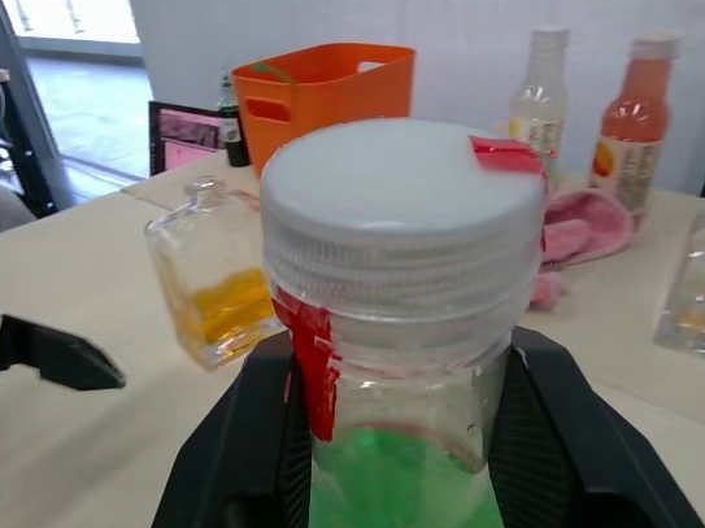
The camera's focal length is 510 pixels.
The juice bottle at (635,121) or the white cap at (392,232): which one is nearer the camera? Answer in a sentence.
Looking at the juice bottle at (635,121) and the white cap at (392,232), the camera sits closer to the white cap.
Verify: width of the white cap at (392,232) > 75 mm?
no
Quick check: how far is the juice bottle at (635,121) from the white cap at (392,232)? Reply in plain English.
Straight-line distance, the juice bottle at (635,121) to the white cap at (392,232): 54.6 cm.
